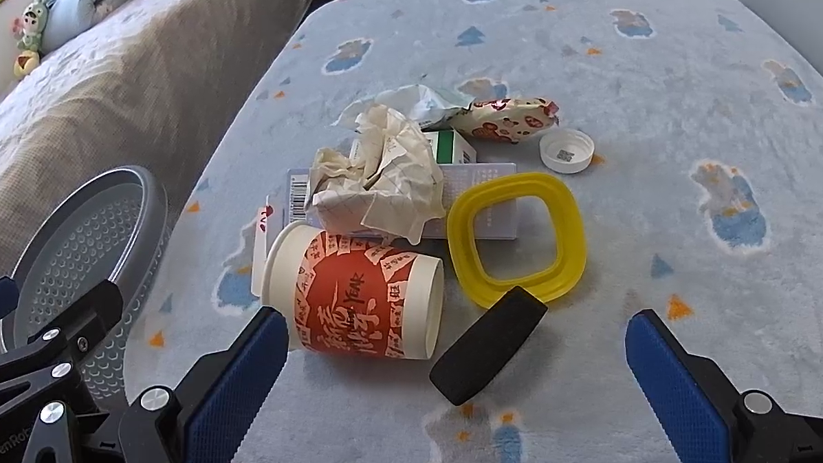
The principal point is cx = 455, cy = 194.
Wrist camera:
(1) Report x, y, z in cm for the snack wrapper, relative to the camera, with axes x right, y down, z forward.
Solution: [3.4, -5.0, 29.4]
